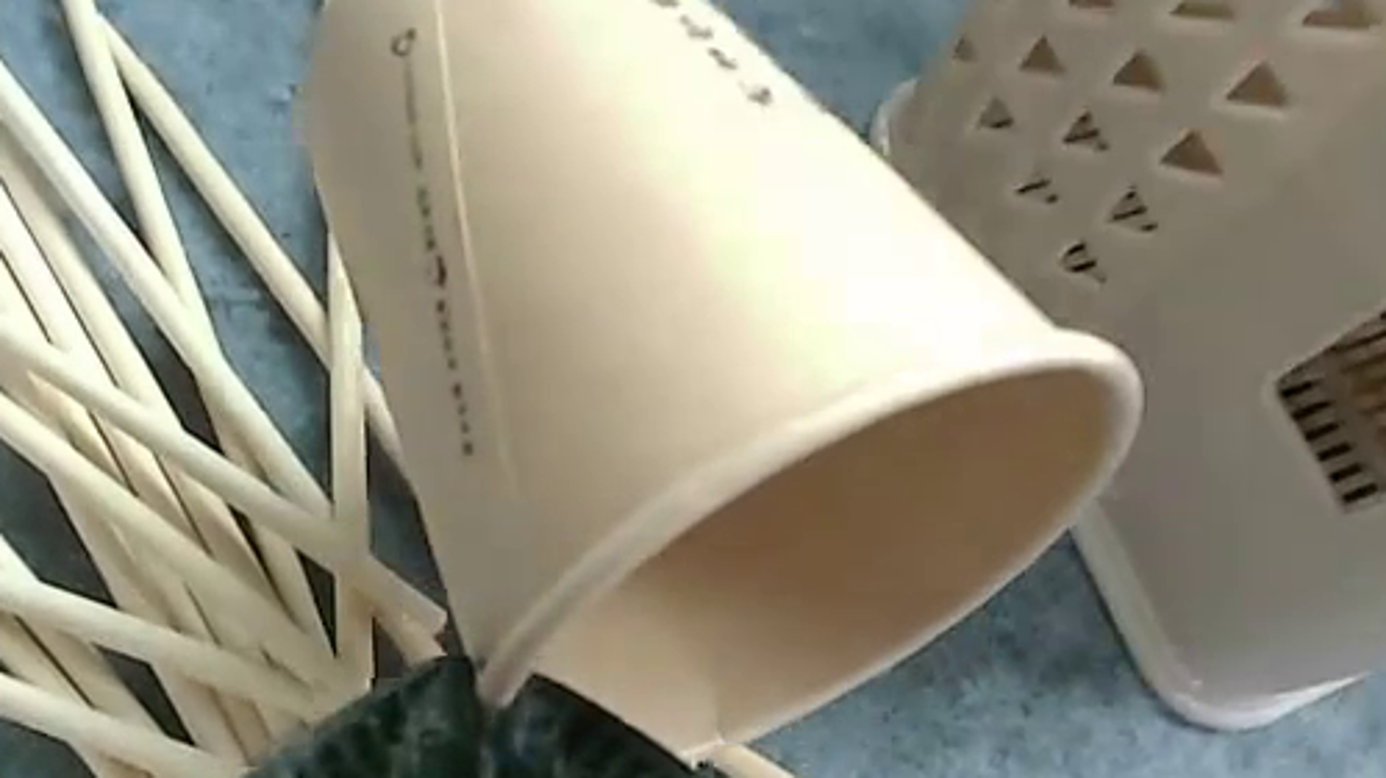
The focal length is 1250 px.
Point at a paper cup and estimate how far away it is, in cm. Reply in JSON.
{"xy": [737, 429], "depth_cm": 9.8}
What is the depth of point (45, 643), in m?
0.195
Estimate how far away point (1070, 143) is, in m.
0.214
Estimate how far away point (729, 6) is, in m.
0.274
